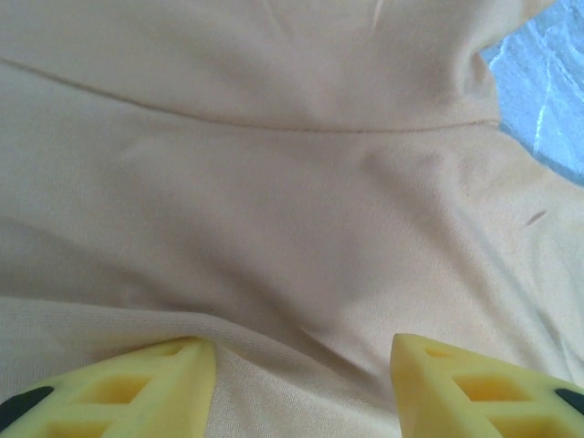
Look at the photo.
what correction lines the end effector up with the t-shirt near (274, 182)? horizontal and vertical
I need it in cm.
0.8 left, 3.8 up
Teleop check — nudging the hand 6 cm forward, would it still be short of the t-shirt near (274, 182)? (Y/N)
N
